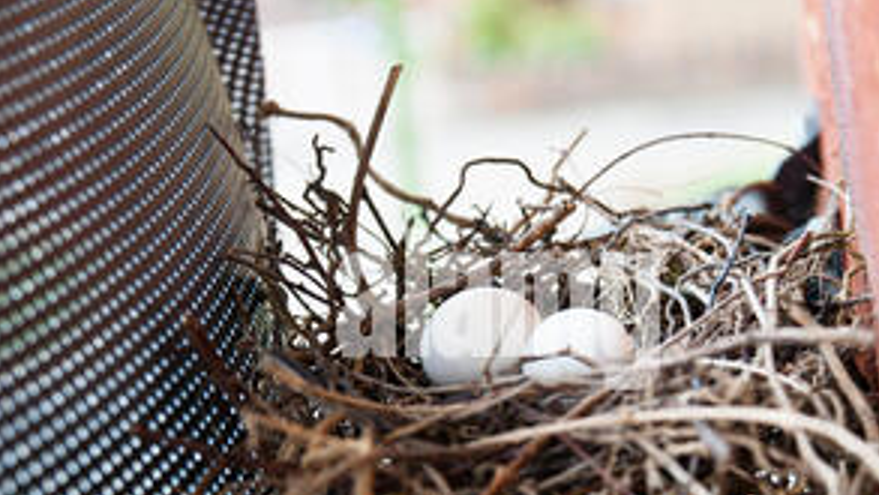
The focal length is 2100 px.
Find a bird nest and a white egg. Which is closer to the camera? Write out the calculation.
Bird nest: pixel (562, 490), depth ≈ 47.3 cm
White egg: pixel (475, 337), depth ≈ 53.2 cm
Comparison: 47.3 < 53.2
Closer: bird nest
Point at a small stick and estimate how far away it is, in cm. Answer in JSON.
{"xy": [367, 154], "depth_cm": 52.1}
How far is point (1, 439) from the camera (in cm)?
44.7
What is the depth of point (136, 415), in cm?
47.7
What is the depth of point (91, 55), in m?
0.474
